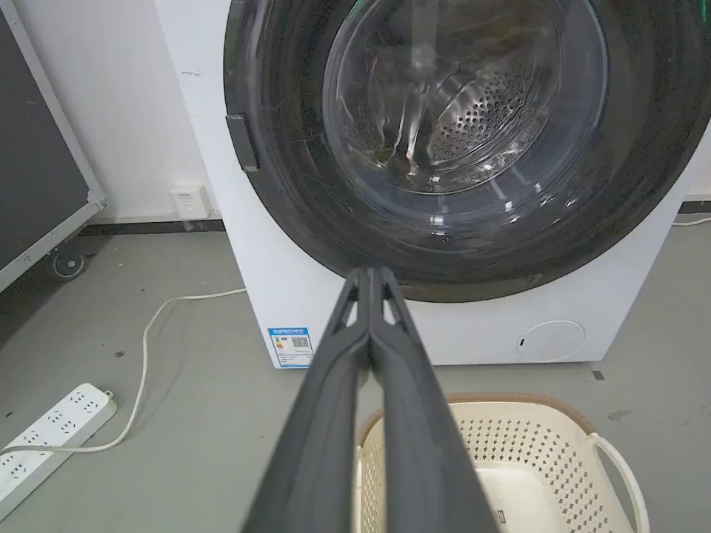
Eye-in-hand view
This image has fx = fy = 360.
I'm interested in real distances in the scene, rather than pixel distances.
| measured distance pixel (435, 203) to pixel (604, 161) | 20.5cm |
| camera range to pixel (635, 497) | 33.8cm |
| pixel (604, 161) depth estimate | 37.0cm |
